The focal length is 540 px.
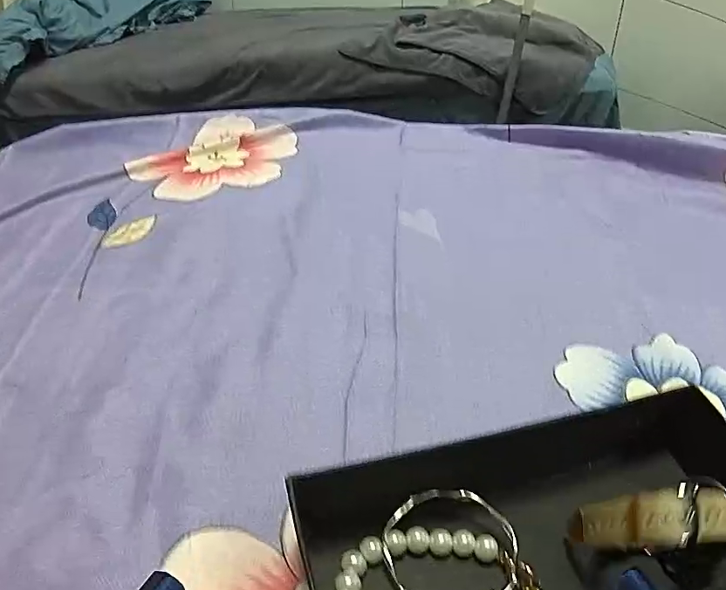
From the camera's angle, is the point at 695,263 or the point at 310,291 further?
the point at 695,263

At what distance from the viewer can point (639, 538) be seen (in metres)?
0.163

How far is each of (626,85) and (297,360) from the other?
1.373 metres

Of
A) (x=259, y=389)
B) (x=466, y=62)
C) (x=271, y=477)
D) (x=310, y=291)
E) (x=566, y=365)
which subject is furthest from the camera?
(x=466, y=62)

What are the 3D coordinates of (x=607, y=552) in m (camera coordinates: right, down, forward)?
(0.101, 0.102, 0.184)

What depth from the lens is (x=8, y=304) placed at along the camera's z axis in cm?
33.0

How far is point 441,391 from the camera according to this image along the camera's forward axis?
275 mm

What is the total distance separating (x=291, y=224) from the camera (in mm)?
407

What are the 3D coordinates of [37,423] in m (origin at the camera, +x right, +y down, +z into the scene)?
(-0.178, 0.059, 0.247)

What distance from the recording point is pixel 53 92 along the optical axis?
1099mm

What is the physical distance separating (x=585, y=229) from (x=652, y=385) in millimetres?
167

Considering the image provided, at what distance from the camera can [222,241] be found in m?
0.389

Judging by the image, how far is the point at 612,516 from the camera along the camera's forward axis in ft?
0.575

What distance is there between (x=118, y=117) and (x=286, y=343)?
990mm

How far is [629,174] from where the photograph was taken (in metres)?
0.492

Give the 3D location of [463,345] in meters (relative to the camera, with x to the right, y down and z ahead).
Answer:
(0.058, 0.028, 0.304)

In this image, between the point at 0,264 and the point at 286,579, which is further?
the point at 0,264

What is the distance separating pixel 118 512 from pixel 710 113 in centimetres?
155.6

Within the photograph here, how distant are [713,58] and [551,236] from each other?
1.209 metres

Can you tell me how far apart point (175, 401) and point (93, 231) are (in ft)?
0.720

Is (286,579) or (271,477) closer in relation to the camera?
(286,579)

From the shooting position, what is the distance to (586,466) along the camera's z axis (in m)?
0.228

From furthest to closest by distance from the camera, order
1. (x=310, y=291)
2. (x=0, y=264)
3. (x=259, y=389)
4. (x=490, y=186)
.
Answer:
(x=490, y=186) > (x=0, y=264) > (x=310, y=291) > (x=259, y=389)
